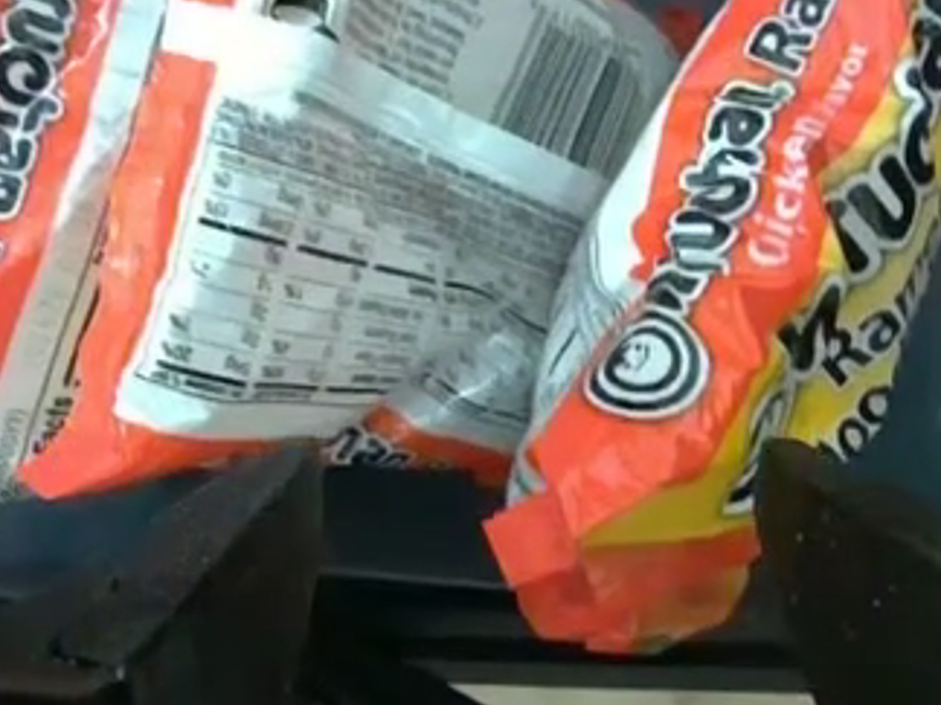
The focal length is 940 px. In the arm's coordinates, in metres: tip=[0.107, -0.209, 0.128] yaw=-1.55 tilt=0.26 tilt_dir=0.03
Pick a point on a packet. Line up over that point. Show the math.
Packet: pixel (742, 291)
Spot straight below the gripper: (537, 462)
Offset right in the picture ~ 0.025 m
Offset up in the picture ~ 0.020 m
Picture right, in the arm's axes = (cos(yaw), sin(yaw)) = (cos(-1.55), sin(-1.55)) = (0.021, -1.000)
Picture up, in the arm's axes = (-sin(yaw), cos(yaw)) = (1.000, 0.021)
Move = offset right * picture right + offset up * picture up = 0.025 * (0.021, -1.000) + 0.020 * (1.000, 0.021) = (0.021, -0.025) m
Goal = tip + move = (0.107, -0.209) + (0.021, -0.025) = (0.128, -0.234) m
Distance to move = sqrt(0.021**2 + (-0.025)**2) = 0.033 m
Already lined up (within 0.02 m)? 0.033 >= 0.02, so no
